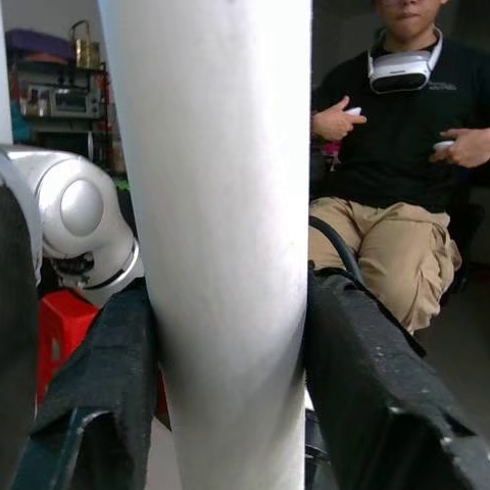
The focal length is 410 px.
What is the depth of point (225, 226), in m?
0.07
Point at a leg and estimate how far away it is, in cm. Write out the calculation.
Location: (409, 259)
Opposite edges: (377, 223), (445, 290)
Size in the image = √((445 - 377)² + (290 - 223)²) = 95 px
True size ≈ 22.3 cm
Distance from the camera = focal length · true size / size in the image = 410 · 22.3 / 95 = 96.2 cm
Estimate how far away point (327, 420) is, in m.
0.08
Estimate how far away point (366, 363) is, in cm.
6.4
